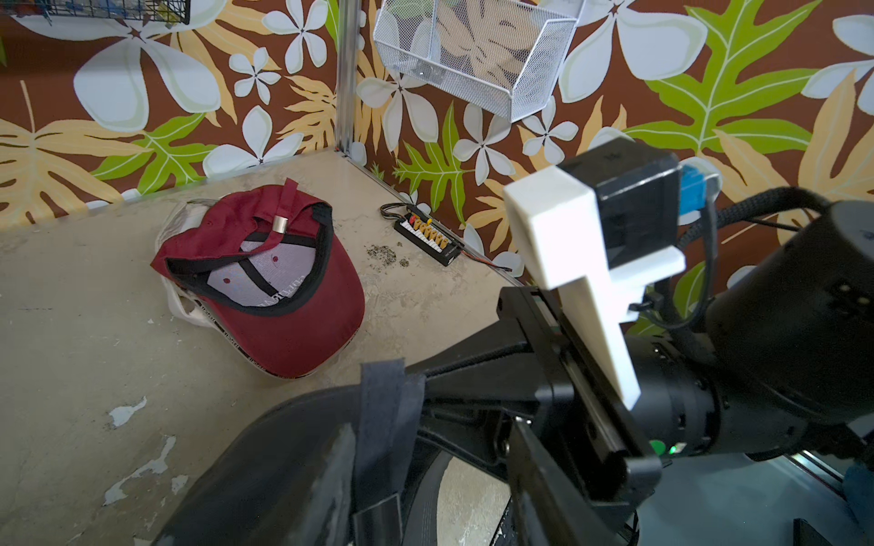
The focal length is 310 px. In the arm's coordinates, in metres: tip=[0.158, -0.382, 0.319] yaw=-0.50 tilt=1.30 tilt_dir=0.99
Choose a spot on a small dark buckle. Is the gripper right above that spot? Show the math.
Small dark buckle: at (377, 518)
Going straight down, the gripper lands at: (407, 479)
Error right in the image ≈ -0.010 m
Error up in the image ≈ -0.011 m
Image right, in the arm's axes = (cos(yaw), sin(yaw)) = (cos(-0.50), sin(-0.50)) = (0.878, -0.479)
Image up, in the arm's axes = (-sin(yaw), cos(yaw)) = (0.479, 0.878)
Move = error right * image right + error up * image up = -0.010 * (0.878, -0.479) + (-0.011) * (0.479, 0.878) = (-0.014, -0.005) m
Goal = tip + move = (0.158, -0.382) + (-0.014, -0.005) = (0.144, -0.387) m
Distance to move = sqrt((-0.014)^2 + (-0.005)^2) = 0.015 m
Lined up (within 0.02 m)? 0.015 < 0.02, so yes
